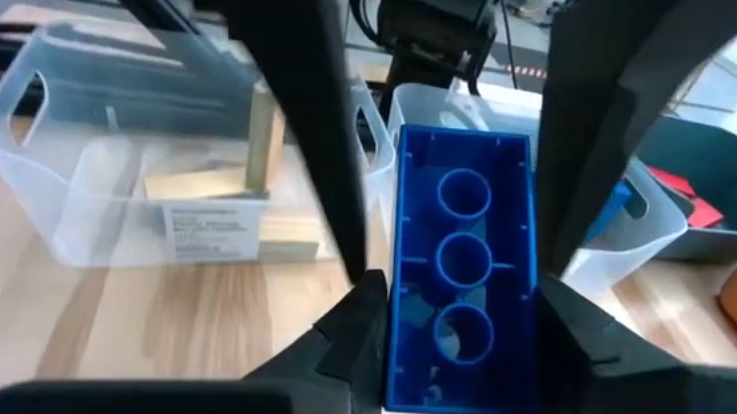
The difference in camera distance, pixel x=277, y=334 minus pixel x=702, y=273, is -0.14 m.
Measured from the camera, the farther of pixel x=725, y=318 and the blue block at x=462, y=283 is pixel x=725, y=318.
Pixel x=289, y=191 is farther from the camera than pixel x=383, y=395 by 0.24 m.
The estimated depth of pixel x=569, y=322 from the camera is 0.07 m.
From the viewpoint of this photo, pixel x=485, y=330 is 0.09 m away.
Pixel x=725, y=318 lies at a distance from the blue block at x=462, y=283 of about 0.38 m.
